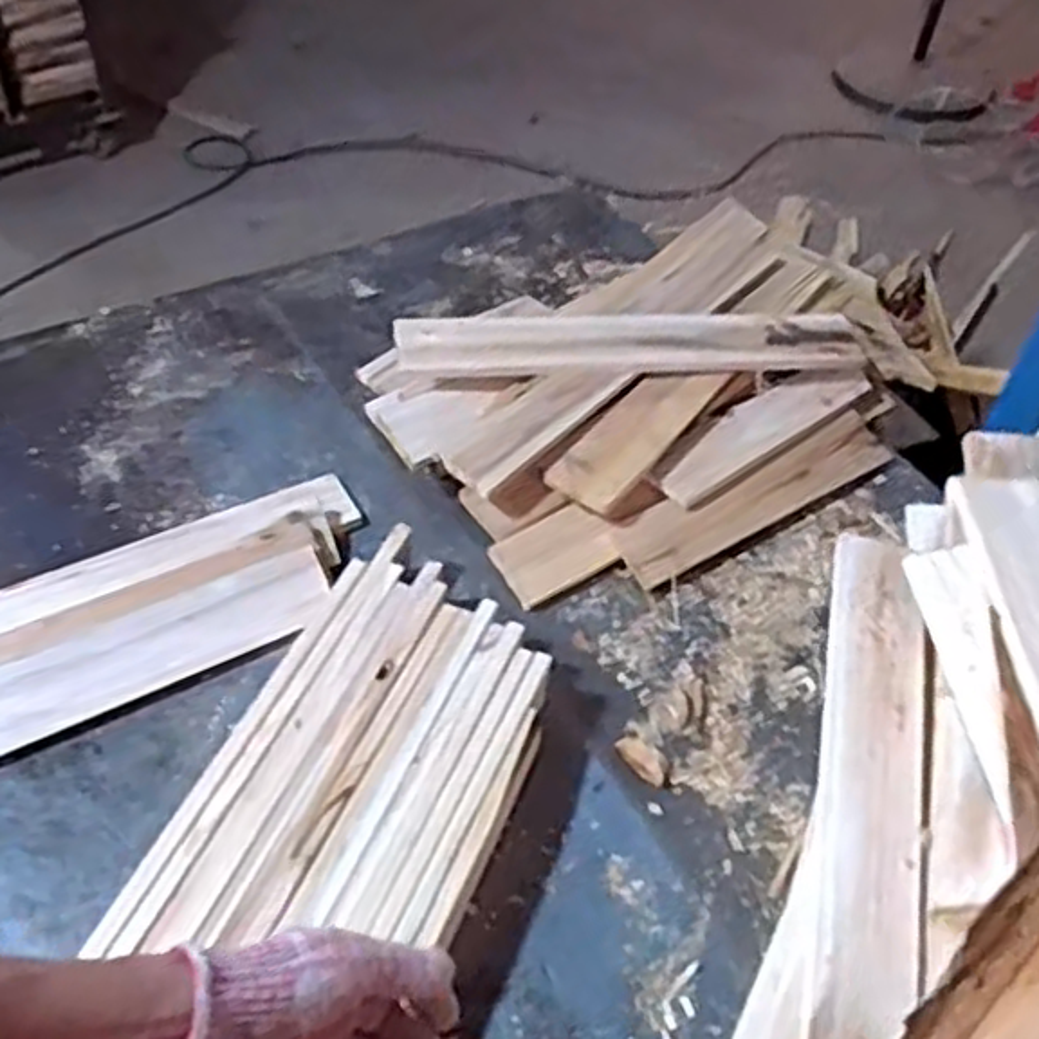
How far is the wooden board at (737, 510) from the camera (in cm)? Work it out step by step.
Edge pixels: (625, 564), (869, 432)
True span ≈ 27.5 cm
Span in the image = √((869 − 625)² + (564 − 432)²) = 277 px
Focal length ≈ 1050 px
Distance from the camera = focal length × true span ÷ span in the image = 1050 × 27.5 ÷ 277 = 104.2 cm
